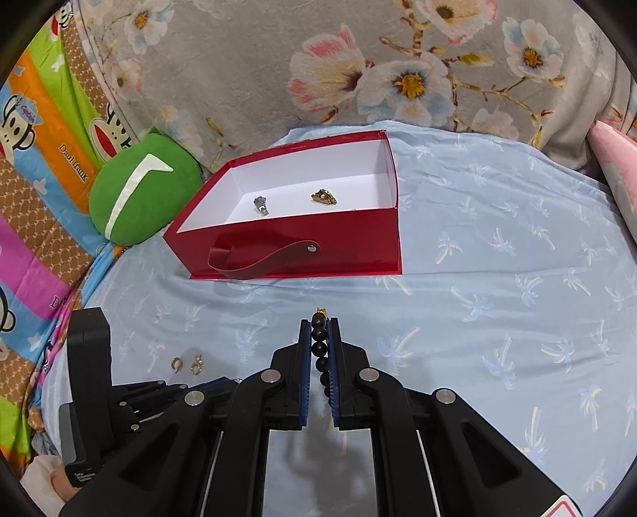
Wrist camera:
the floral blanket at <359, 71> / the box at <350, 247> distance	16 inches
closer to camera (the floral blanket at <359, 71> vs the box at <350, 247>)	The box
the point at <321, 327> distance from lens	5 inches
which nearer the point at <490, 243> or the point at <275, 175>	The point at <490, 243>
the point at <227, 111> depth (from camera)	19 inches
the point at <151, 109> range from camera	18 inches
